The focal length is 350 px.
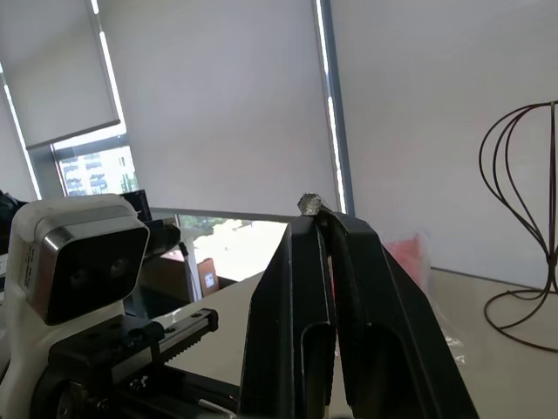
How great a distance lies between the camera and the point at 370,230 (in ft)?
0.261

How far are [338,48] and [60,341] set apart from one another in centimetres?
94.4

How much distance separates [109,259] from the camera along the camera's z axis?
13.5 cm

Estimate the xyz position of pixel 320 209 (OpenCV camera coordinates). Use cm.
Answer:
(1.2, 0.0, 9.3)

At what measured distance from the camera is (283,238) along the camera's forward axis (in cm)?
8.3

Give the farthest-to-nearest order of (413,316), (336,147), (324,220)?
(336,147), (324,220), (413,316)

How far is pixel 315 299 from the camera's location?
6.3 centimetres

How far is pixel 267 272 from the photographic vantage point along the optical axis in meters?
0.073

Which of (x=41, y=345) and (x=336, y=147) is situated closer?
(x=41, y=345)

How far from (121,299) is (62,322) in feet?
0.082

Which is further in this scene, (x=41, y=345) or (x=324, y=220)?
(x=41, y=345)

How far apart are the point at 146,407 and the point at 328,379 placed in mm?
92

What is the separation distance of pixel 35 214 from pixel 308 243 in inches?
4.06

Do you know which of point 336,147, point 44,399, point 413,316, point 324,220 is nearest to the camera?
point 413,316

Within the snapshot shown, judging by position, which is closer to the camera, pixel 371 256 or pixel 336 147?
pixel 371 256

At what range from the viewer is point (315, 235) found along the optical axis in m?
0.080

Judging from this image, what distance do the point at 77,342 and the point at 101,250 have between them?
0.119 feet

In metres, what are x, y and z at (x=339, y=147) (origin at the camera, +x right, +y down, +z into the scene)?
(0.185, -0.179, 0.982)

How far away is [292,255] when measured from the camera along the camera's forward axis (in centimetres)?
7.3

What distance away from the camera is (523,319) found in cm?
46.9

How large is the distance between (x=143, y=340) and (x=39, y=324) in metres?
0.039

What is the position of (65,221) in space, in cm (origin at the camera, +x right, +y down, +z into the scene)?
(-7.5, 0.4, 12.2)

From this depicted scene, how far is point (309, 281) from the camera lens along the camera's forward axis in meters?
0.067
